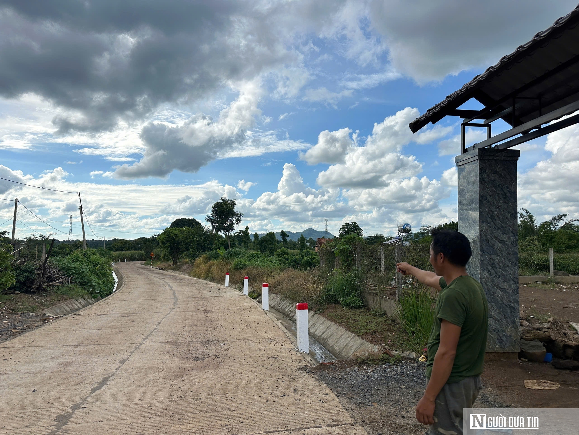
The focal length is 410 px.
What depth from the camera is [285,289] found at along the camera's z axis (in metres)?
16.5

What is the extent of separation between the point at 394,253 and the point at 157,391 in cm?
618

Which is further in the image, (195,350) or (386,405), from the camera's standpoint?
(195,350)

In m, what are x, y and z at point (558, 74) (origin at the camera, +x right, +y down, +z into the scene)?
(3.80, -2.02, 5.77)

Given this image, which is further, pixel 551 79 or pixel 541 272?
pixel 541 272

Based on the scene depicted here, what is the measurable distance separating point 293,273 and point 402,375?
12.0 metres

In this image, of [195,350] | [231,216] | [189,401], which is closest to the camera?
[189,401]

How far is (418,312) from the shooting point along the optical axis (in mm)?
7305

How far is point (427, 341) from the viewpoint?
7207 millimetres

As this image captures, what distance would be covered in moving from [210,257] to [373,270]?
30.8 metres

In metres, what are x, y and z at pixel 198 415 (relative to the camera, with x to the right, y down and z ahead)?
(-1.06, 2.31, 4.77)

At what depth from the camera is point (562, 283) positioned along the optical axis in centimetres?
1873

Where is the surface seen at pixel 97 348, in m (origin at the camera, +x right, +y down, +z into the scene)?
(-3.90, 2.65, 8.27)

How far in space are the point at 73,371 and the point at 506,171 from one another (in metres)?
7.71

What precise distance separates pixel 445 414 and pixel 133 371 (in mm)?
5403

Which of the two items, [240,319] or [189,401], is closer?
[189,401]

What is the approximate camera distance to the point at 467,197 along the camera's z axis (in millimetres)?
6789

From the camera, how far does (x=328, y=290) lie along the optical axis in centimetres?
1235

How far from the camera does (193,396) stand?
541 cm

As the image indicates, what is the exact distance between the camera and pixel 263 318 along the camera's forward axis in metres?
12.0

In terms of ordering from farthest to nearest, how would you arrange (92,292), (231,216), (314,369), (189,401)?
1. (231,216)
2. (92,292)
3. (314,369)
4. (189,401)

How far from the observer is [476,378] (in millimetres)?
2639

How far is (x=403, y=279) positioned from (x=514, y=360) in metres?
3.00
